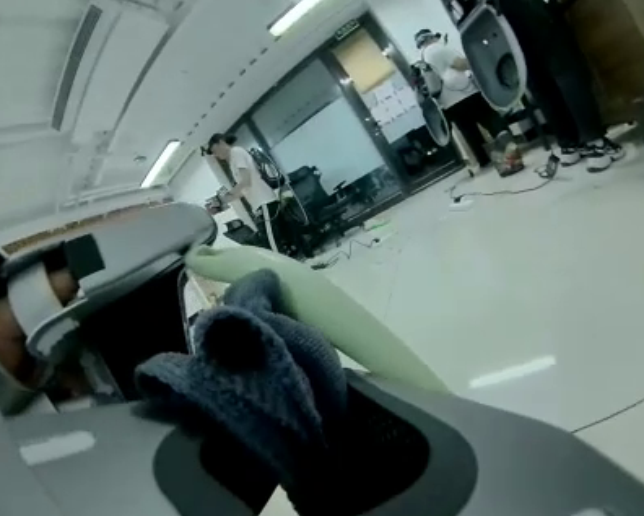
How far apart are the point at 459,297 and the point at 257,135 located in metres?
4.13

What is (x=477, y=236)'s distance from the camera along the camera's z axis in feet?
2.82

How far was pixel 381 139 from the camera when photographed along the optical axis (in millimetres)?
3104

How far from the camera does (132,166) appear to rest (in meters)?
3.37

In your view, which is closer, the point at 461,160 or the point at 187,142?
the point at 461,160

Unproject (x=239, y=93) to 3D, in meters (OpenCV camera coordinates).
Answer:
(-1.305, -2.586, 3.334)

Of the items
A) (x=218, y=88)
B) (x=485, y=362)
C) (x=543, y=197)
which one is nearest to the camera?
(x=485, y=362)

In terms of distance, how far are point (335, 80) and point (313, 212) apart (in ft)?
6.59

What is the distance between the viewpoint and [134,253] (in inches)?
3.86

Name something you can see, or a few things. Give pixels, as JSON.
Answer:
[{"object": "toilet brush", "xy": [340, 318]}, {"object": "cloth", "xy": [251, 367]}]

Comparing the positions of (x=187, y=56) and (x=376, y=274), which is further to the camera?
(x=187, y=56)

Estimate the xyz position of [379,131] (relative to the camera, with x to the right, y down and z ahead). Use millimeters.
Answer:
(787, -1733, 3076)

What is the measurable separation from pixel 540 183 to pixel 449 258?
0.67 meters

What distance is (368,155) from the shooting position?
326.0 cm

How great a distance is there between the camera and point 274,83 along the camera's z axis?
3382 mm

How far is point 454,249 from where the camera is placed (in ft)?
2.90

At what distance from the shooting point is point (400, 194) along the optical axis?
3258mm

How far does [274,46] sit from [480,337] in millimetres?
3958
